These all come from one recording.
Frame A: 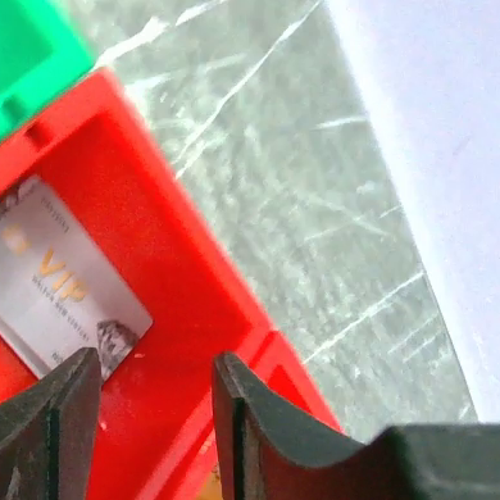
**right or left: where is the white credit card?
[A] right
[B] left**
B

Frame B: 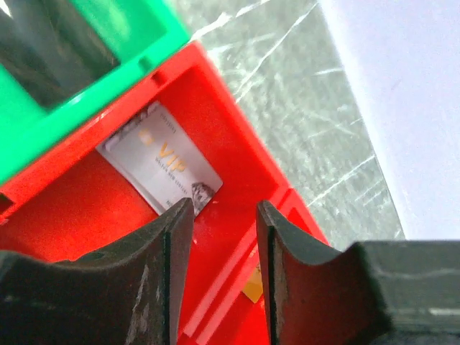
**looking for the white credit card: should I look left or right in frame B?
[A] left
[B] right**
A

